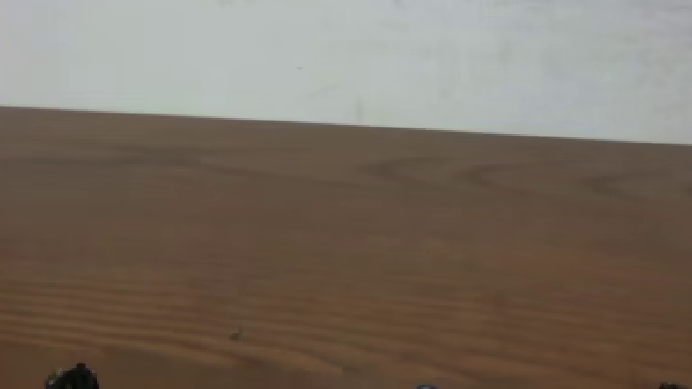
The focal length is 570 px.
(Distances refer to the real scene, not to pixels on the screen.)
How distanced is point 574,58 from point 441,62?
0.440ft

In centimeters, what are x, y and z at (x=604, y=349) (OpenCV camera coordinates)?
(15.7, 9.4, 33.4)

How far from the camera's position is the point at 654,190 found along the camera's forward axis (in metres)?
0.508

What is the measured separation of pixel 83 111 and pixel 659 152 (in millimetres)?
623

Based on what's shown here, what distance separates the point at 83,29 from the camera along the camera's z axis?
60.7cm

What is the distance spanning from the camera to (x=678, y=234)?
444mm

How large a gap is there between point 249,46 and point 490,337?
1.296 feet

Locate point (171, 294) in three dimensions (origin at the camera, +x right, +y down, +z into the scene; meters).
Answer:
(-0.113, 0.066, 0.377)

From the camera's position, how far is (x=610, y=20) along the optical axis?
0.547 m

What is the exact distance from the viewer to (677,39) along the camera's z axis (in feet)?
1.802

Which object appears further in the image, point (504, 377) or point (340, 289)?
point (340, 289)

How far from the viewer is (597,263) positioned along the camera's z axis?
41.0cm

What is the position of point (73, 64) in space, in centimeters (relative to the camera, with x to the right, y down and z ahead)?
(-29.0, -13.8, 62.6)

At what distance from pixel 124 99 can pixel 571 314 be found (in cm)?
51.0

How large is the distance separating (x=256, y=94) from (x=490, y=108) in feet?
0.817

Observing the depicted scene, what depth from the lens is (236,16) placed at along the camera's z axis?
583 millimetres

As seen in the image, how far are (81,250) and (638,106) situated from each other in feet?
1.767

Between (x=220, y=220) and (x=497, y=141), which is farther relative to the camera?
(x=497, y=141)

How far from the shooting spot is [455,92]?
23.49 inches

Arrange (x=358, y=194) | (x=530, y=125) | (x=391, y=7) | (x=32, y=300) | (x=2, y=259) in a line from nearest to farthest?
(x=32, y=300) < (x=2, y=259) < (x=358, y=194) < (x=391, y=7) < (x=530, y=125)

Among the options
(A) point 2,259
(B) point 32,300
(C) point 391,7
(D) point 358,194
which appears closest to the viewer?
(B) point 32,300

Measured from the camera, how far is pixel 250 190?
0.496 m

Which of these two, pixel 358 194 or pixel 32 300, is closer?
pixel 32 300
